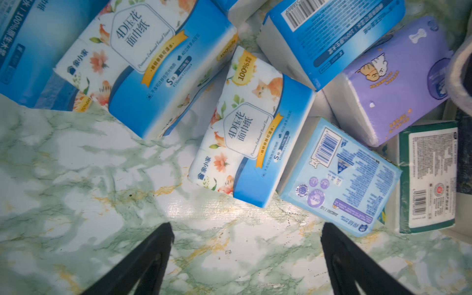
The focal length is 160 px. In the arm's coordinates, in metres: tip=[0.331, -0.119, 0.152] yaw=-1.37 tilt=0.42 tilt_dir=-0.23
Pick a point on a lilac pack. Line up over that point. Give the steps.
Lilac pack: pixel (389, 87)
Going straight down, the gripper lands at: (230, 187)
Gap right in the picture ≈ 0.180 m
Gap up in the picture ≈ 0.096 m
Picture right, in the arm's axes = (cos(yaw), sin(yaw)) = (cos(-1.37), sin(-1.37)) = (0.199, -0.980)
Picture up, in the arm's axes = (-sin(yaw), cos(yaw)) = (0.980, 0.199)
Move = gap right × picture right + gap up × picture up = 0.180 × (0.199, -0.980) + 0.096 × (0.980, 0.199) = (0.130, -0.157) m
Goal = tip + move = (0.331, -0.119) + (0.130, -0.157) = (0.461, -0.276) m
Length of the move = √(0.130² + (-0.157)²) = 0.204 m
Lined up already (within 0.02 m)? 0.204 ≥ 0.02, so no
